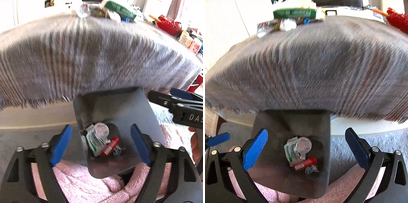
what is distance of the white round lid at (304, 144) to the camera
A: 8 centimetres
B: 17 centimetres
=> B
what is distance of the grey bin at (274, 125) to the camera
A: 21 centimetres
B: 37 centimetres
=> A
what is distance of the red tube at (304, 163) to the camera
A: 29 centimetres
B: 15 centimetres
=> B
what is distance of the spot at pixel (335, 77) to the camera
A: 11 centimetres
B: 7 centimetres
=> A
